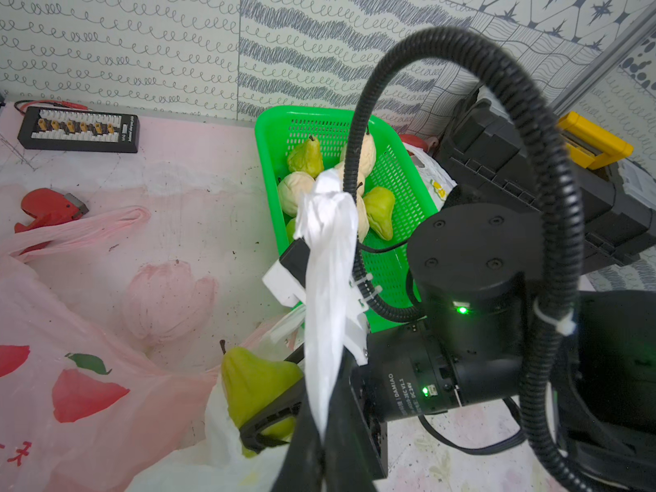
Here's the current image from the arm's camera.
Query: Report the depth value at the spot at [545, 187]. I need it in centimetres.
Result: 7.3 cm.
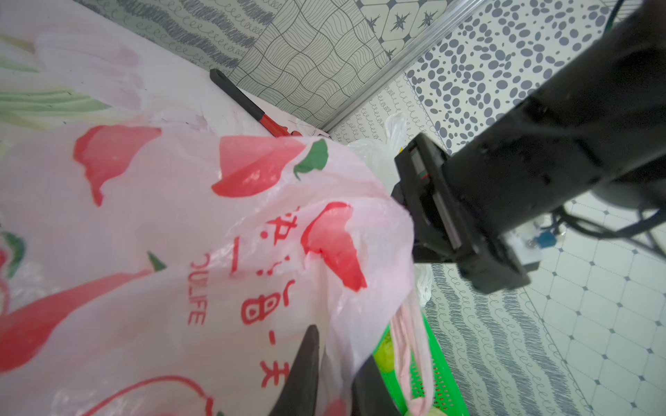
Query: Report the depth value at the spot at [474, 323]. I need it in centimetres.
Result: 51.1 cm.
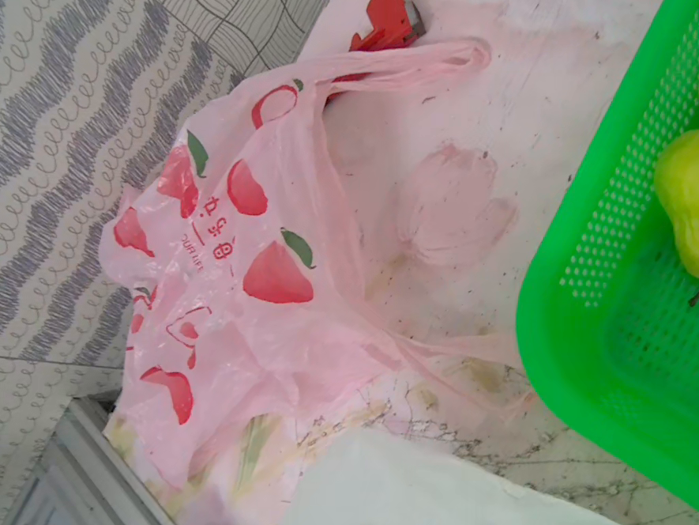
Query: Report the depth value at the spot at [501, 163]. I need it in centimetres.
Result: 43.8 cm.
